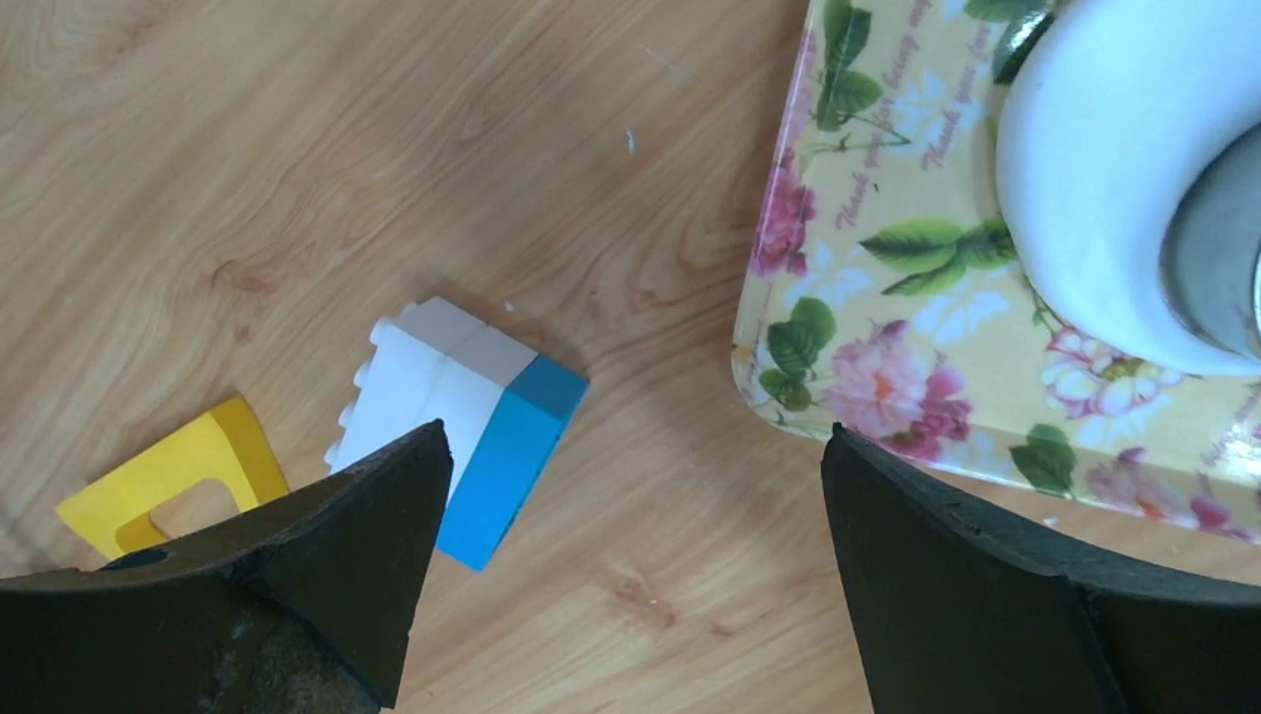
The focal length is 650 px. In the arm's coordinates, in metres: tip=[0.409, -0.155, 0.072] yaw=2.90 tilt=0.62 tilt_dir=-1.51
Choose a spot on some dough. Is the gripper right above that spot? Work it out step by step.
Dough: at (1099, 165)
Spot straight below the gripper: (674, 364)
Error right in the picture ≈ 0.104 m
Error up in the picture ≈ 0.063 m
Picture right, in the arm's axes = (cos(yaw), sin(yaw)) = (cos(2.90), sin(2.90)) = (-0.971, 0.239)
Picture up, in the arm's axes = (-sin(yaw), cos(yaw)) = (-0.239, -0.971)
Move = error right × picture right + error up × picture up = 0.104 × (-0.971, 0.239) + 0.063 × (-0.239, -0.971) = (-0.116, -0.036) m
New position = tip + move = (0.409, -0.155) + (-0.116, -0.036) = (0.293, -0.191) m
Length of the move = √((-0.116)² + (-0.036)²) = 0.121 m
Lined up (within 0.02 m)? 0.121 ≥ 0.02, so no
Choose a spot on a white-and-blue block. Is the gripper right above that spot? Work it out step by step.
White-and-blue block: at (476, 417)
Spot straight below the gripper: (674, 364)
Error right in the picture ≈ -0.052 m
Error up in the picture ≈ -0.010 m
Picture right, in the arm's axes = (cos(yaw), sin(yaw)) = (cos(2.90), sin(2.90)) = (-0.971, 0.239)
Picture up, in the arm's axes = (-sin(yaw), cos(yaw)) = (-0.239, -0.971)
Move = error right × picture right + error up × picture up = -0.052 × (-0.971, 0.239) + (-0.010) × (-0.239, -0.971) = (0.053, -0.003) m
New position = tip + move = (0.409, -0.155) + (0.053, -0.003) = (0.462, -0.158) m
Length of the move = √(0.053² + (-0.003)²) = 0.053 m
Lined up (within 0.02 m)? 0.053 ≥ 0.02, so no
